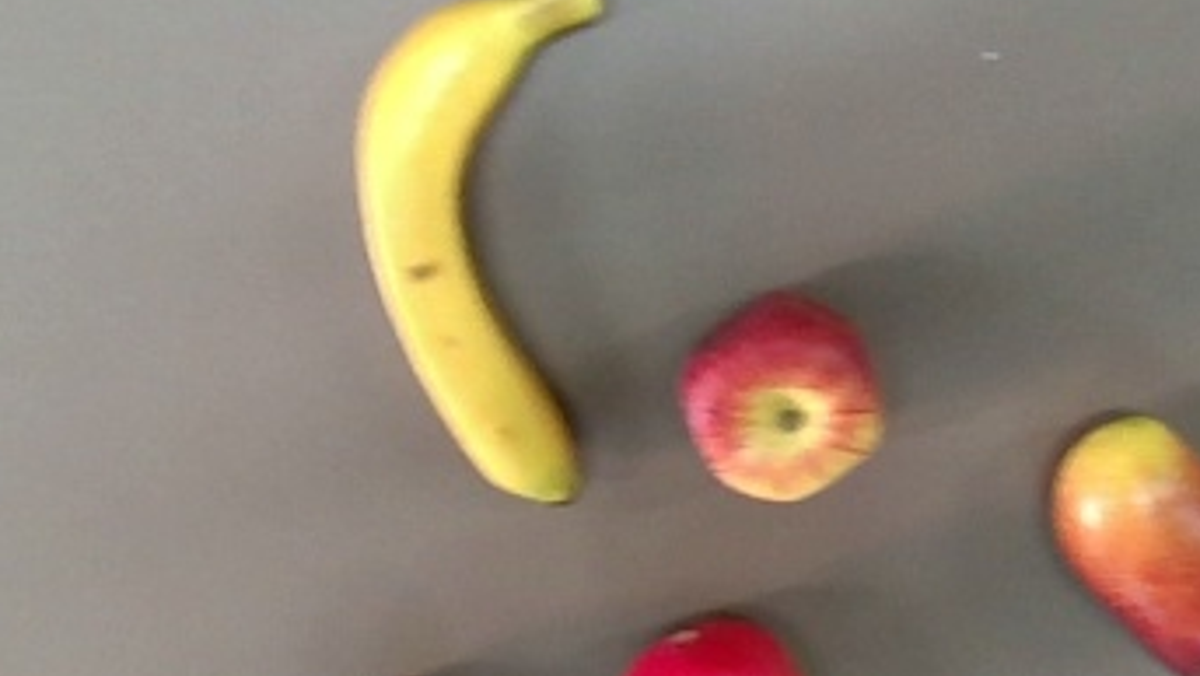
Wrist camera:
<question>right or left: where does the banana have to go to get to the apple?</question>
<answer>right</answer>
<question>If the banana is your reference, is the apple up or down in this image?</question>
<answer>down</answer>
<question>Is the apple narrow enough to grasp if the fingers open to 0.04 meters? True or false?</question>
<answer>false</answer>
